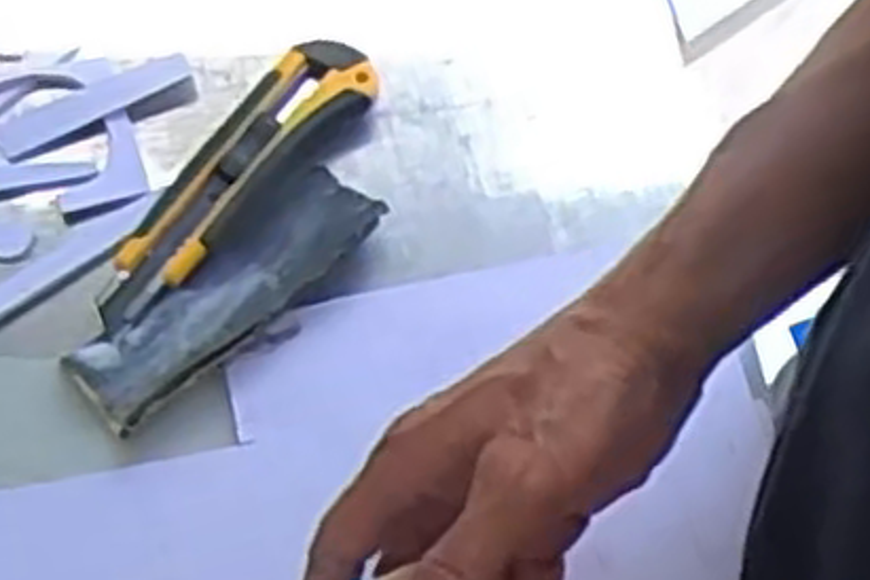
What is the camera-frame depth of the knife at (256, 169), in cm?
59.6
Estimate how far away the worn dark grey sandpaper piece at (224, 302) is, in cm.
57.3
